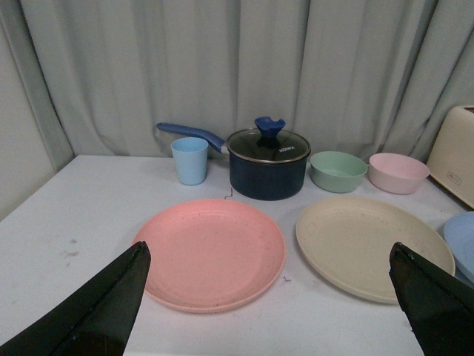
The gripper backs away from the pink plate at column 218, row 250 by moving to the right.
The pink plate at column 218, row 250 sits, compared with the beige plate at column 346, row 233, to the left in the photo.
